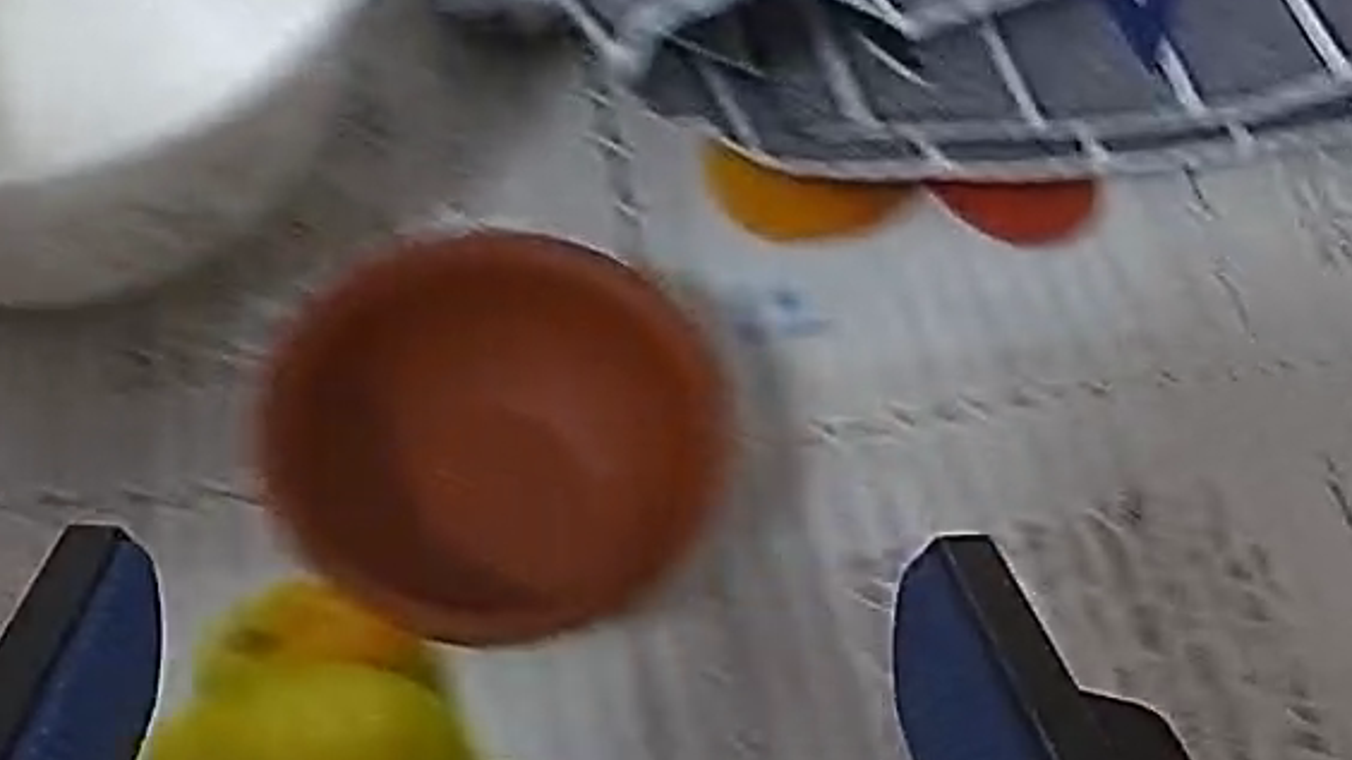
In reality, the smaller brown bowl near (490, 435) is 7.2 cm wide.
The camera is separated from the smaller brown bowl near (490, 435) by 24.1 cm.
